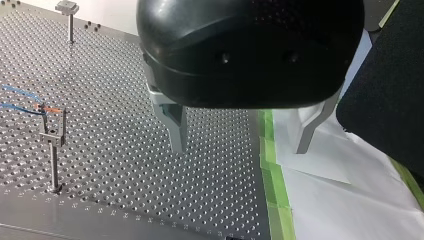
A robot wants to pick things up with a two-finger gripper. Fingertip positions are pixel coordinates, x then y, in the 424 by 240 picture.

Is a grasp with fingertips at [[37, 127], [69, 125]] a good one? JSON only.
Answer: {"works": true}

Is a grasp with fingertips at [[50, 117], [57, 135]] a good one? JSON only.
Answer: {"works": false, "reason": "slips"}

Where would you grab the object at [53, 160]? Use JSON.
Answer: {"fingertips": [[33, 127], [73, 125]]}

